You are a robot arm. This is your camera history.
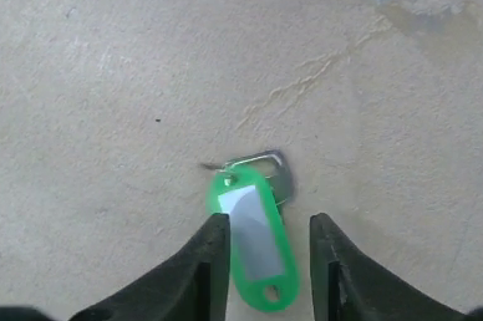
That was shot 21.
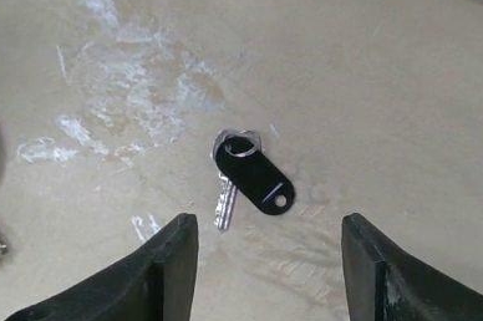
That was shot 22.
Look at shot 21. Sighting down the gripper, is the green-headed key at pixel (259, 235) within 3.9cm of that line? yes
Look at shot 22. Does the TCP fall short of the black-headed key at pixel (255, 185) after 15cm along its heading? no
